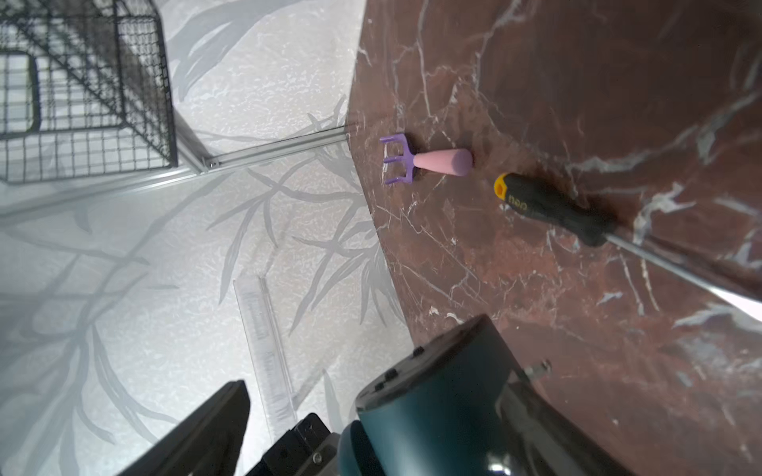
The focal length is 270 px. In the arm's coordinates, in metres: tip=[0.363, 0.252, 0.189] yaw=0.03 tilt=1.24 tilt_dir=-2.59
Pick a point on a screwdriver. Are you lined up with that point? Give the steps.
Screwdriver: at (553, 209)
Where the gripper would land if it went straight down: (713, 234)
Error right in the image ≈ -0.058 m
Error up in the image ≈ -0.036 m (as if seen from straight overhead; perspective puts the point's pixel above the landing spot)
Image right, in the arm's axes = (cos(yaw), sin(yaw)) = (cos(0.03), sin(0.03)) = (1.000, 0.030)
Image up, in the arm's axes = (-sin(yaw), cos(yaw)) = (-0.030, 1.000)
Move = error right × image right + error up × image up = -0.058 × (1.000, 0.030) + (-0.036) × (-0.030, 1.000) = (-0.057, -0.038) m
Goal = tip + move = (0.363, 0.252) + (-0.057, -0.038) = (0.306, 0.214) m
Length of the move = √((-0.057)² + (-0.038)²) = 0.069 m
Lined up (within 0.02 m)? 0.069 ≥ 0.02, so no
